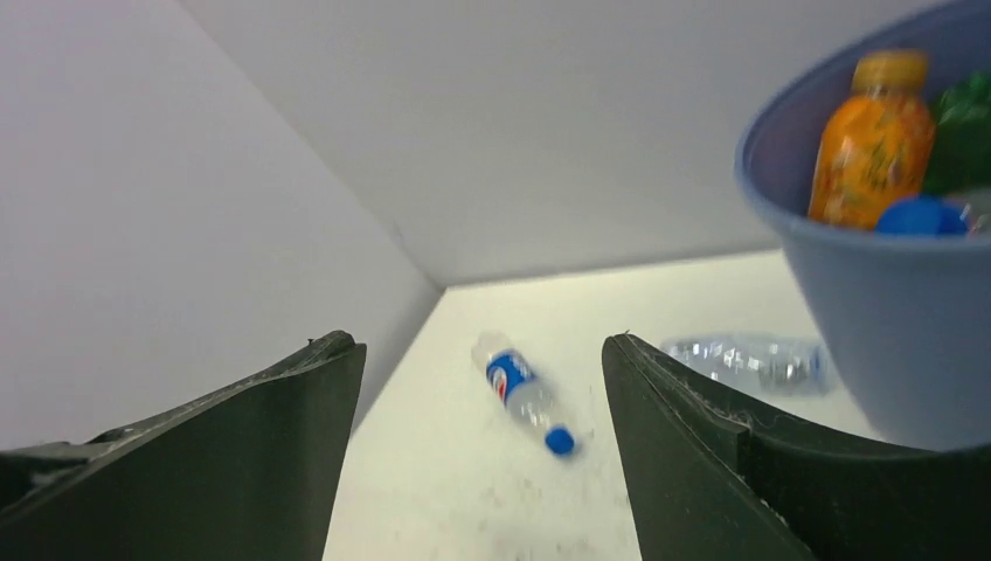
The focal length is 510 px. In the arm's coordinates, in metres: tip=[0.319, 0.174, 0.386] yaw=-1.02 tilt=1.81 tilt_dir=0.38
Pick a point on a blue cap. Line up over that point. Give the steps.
Blue cap: at (916, 216)
Spot straight below the gripper: below the picture
Error right in the picture ≈ 0.159 m
Error up in the picture ≈ 0.085 m
Picture right, in the arm's axes = (cos(yaw), sin(yaw)) = (cos(-1.02), sin(-1.02)) = (0.523, -0.852)
Picture up, in the arm's axes = (-sin(yaw), cos(yaw)) = (0.852, 0.523)
Move = error right * picture right + error up * picture up = 0.159 * (0.523, -0.852) + 0.085 * (0.852, 0.523) = (0.156, -0.091) m
Target = tip + move = (0.319, 0.174) + (0.156, -0.091) = (0.475, 0.083) m
Length of the move = sqrt(0.156^2 + (-0.091)^2) = 0.181 m
Lined up to begin with (within 0.02 m)? 0.181 >= 0.02, so no
